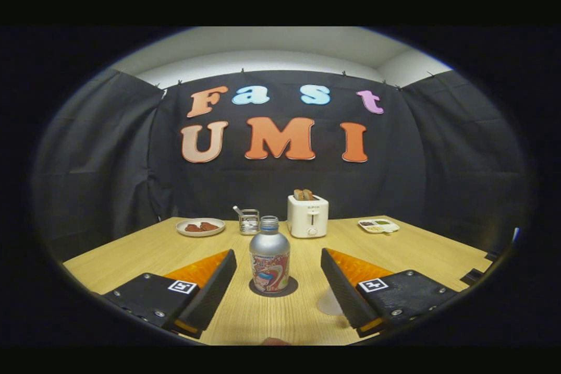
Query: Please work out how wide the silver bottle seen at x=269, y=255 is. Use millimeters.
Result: About 64 mm across.
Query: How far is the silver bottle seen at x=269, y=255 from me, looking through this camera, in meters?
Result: It's 0.252 m away.
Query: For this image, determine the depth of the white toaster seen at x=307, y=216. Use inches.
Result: The camera is 20.8 in from the white toaster seen at x=307, y=216.
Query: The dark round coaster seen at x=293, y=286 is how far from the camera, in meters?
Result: It's roughly 0.293 m from the lens.
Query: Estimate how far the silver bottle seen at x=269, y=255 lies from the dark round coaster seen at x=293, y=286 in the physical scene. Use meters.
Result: They're about 0.119 m apart.
